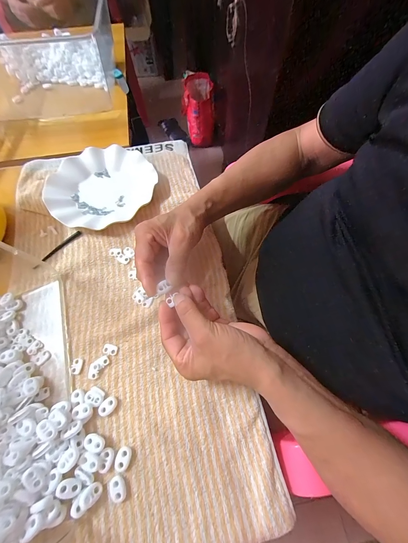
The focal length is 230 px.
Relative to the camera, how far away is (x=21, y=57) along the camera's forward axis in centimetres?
57.3

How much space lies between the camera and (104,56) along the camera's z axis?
59.3cm

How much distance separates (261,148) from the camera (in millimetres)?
368

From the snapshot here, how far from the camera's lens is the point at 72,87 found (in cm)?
57.5

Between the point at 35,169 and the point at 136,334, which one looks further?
the point at 35,169

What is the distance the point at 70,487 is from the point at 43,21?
1.199 metres

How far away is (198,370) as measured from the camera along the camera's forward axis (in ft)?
0.782

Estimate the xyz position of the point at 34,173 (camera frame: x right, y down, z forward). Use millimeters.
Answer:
(-322, -185, 441)

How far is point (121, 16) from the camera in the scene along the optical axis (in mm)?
1256

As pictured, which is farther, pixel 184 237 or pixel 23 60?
pixel 23 60

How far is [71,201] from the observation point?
401mm

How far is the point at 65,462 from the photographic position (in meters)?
0.238

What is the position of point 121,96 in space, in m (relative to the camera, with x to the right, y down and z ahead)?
(-0.200, -0.423, 0.561)

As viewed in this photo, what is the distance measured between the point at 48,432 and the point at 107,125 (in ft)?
1.853

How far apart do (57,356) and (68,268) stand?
0.127 metres

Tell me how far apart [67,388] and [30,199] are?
0.330 metres

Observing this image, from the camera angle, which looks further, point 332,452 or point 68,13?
point 68,13

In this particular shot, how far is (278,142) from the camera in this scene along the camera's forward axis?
371mm

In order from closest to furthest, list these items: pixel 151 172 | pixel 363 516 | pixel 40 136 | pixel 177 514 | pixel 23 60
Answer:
1. pixel 363 516
2. pixel 177 514
3. pixel 151 172
4. pixel 40 136
5. pixel 23 60

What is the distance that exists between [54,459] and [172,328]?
6.98 inches

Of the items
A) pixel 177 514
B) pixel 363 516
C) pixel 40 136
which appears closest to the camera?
pixel 363 516

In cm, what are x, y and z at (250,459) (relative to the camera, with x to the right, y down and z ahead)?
(5.1, 20.6, 25.5)
